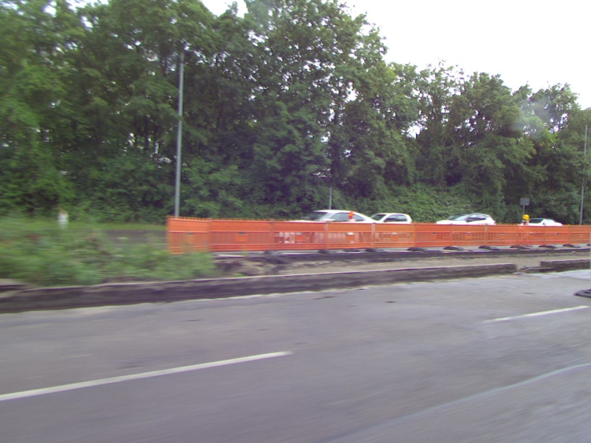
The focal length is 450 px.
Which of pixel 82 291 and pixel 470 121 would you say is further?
pixel 470 121

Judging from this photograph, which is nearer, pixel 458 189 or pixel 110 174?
pixel 110 174

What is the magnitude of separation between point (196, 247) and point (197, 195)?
57.9 ft

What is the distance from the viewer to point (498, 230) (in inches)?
814

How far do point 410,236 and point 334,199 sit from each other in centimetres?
1352

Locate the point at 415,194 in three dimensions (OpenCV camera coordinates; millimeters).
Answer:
(10036, -2122, 37445)

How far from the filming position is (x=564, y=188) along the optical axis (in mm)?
42814

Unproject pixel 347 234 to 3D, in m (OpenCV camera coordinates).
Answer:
(1.92, 0.46, 16.45)

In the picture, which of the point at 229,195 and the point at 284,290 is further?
the point at 229,195

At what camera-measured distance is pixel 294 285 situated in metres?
9.64

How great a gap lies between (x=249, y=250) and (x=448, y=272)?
6.19m

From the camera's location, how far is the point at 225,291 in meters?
8.91

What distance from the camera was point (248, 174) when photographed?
30.6 metres

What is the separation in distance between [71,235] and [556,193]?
44.2 meters

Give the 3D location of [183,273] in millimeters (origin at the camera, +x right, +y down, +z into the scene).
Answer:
(-2144, 958, 8636)

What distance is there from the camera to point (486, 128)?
135 ft

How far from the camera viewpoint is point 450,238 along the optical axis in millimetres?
19330

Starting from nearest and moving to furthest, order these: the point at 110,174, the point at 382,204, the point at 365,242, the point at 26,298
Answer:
1. the point at 26,298
2. the point at 365,242
3. the point at 110,174
4. the point at 382,204

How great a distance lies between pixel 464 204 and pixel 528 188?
11.0m

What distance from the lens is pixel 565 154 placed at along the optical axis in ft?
142

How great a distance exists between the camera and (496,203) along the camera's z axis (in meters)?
42.3

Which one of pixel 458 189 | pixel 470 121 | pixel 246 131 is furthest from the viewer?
pixel 470 121

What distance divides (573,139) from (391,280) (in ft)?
135
